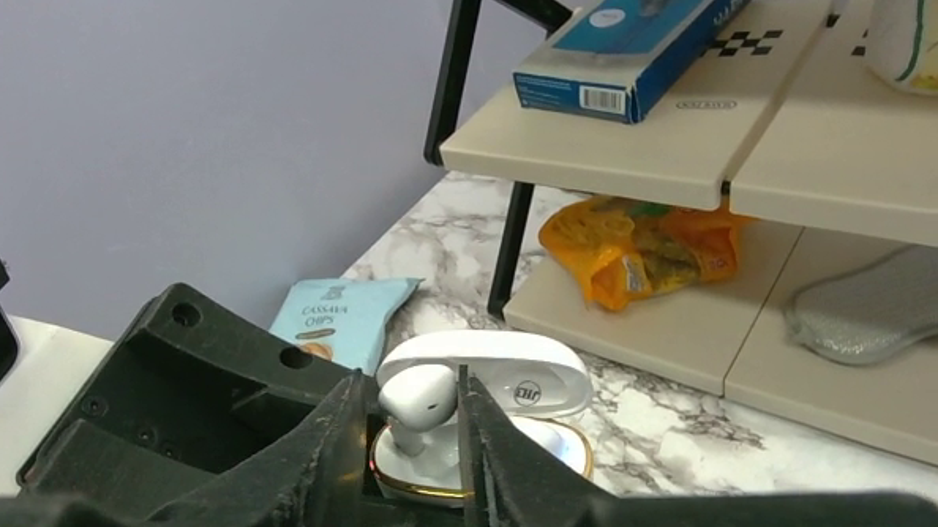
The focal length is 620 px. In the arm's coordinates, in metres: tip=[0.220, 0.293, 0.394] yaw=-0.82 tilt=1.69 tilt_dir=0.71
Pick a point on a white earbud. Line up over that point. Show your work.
White earbud: at (419, 392)
Going straight down, the gripper lands at: (414, 399)
Error right in the image ~ 0.003 m
Error up in the image ~ 0.000 m
Image right, in the arm's axes = (cos(yaw), sin(yaw)) = (cos(-0.82), sin(-0.82)) = (0.682, -0.731)
Image up, in the arm's axes = (-sin(yaw), cos(yaw)) = (0.731, 0.682)
Move = error right * image right + error up * image up = 0.003 * (0.682, -0.731) + 0.000 * (0.731, 0.682) = (0.002, -0.002) m
New position = tip + move = (0.220, 0.293) + (0.002, -0.002) = (0.222, 0.291) m
Distance to move = sqrt(0.002**2 + (-0.002)**2) = 0.003 m
Lined up before moving (within 0.02 m)? 0.003 < 0.02, so yes
